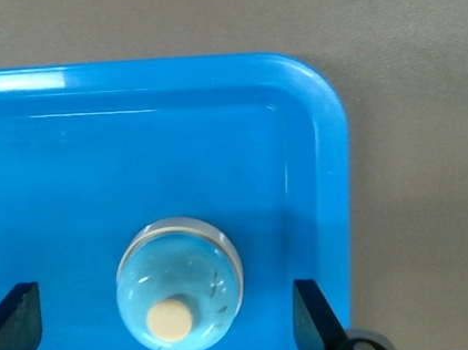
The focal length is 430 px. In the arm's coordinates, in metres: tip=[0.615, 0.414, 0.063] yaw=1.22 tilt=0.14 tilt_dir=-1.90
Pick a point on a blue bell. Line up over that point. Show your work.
Blue bell: at (179, 284)
Where the gripper would land: (179, 256)
Offset right in the picture ~ 0.001 m
Offset up in the picture ~ -0.010 m
Picture right, in the arm's axes = (cos(yaw), sin(yaw)) = (cos(1.22), sin(1.22)) = (0.344, 0.939)
Picture up, in the arm's axes = (-sin(yaw), cos(yaw)) = (-0.939, 0.344)
Move = offset right * picture right + offset up * picture up = 0.001 * (0.344, 0.939) + (-0.010) * (-0.939, 0.344) = (0.010, -0.003) m
Target = tip + move = (0.615, 0.414) + (0.010, -0.003) = (0.625, 0.411) m
Length of the move = sqrt(0.010**2 + (-0.003)**2) = 0.010 m
Already lined up (within 0.02 m)? 0.010 < 0.02, so yes
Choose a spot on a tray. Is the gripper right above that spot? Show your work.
Tray: at (325, 153)
Where the gripper would land: (179, 256)
Offset right in the picture ~ 0.063 m
Offset up in the picture ~ 0.048 m
Picture right, in the arm's axes = (cos(yaw), sin(yaw)) = (cos(1.22), sin(1.22)) = (0.344, 0.939)
Picture up, in the arm's axes = (-sin(yaw), cos(yaw)) = (-0.939, 0.344)
Move = offset right * picture right + offset up * picture up = 0.063 * (0.344, 0.939) + 0.048 * (-0.939, 0.344) = (-0.023, 0.076) m
Target = tip + move = (0.615, 0.414) + (-0.023, 0.076) = (0.592, 0.490) m
Length of the move = sqrt((-0.023)**2 + 0.076**2) = 0.079 m
Lined up (within 0.02 m)? 0.079 >= 0.02, so no
